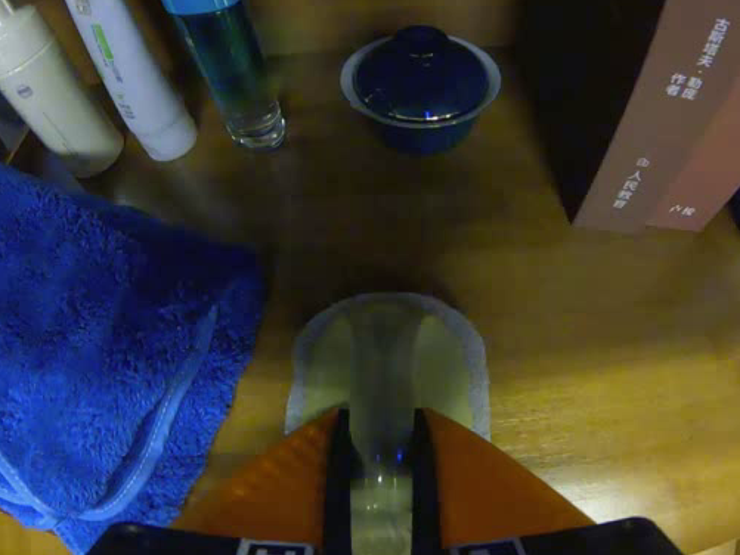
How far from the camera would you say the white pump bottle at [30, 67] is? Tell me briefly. The camera sees the white pump bottle at [30, 67] at a depth of 17.6 cm.
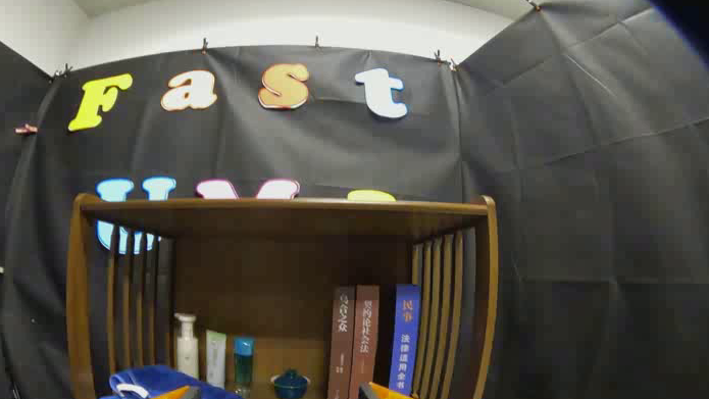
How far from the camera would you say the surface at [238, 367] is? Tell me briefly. The camera sees the surface at [238, 367] at a depth of 51.3 cm.
